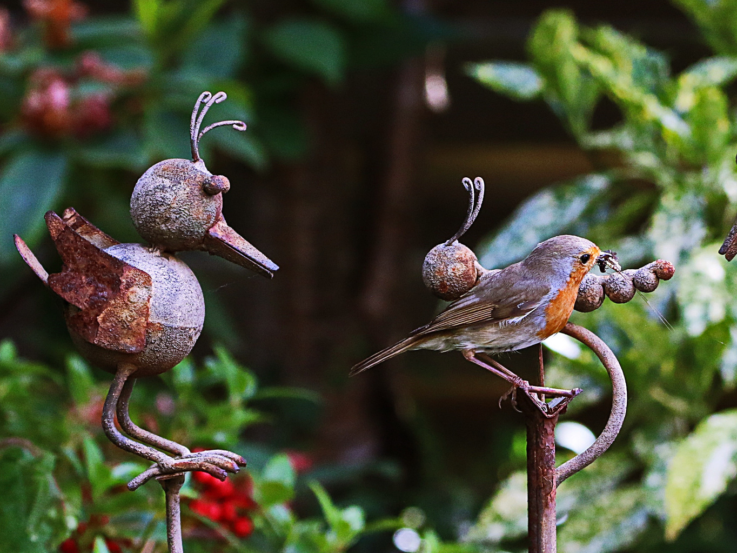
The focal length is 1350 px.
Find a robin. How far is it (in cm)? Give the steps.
Pixel: (508, 307)
Edge pixels: (351, 374), (611, 253)
Span in pixels = sqrt((611 - 351)^2 + (374 - 253)^2) = 287 px
Physical span: about 13.6 cm
Depth = focal length * physical span / span in pixels = 1350 * 13.6 / 287 = 64.0 cm
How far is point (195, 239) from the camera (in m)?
0.620
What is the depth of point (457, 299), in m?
0.662
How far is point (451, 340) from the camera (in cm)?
65.3
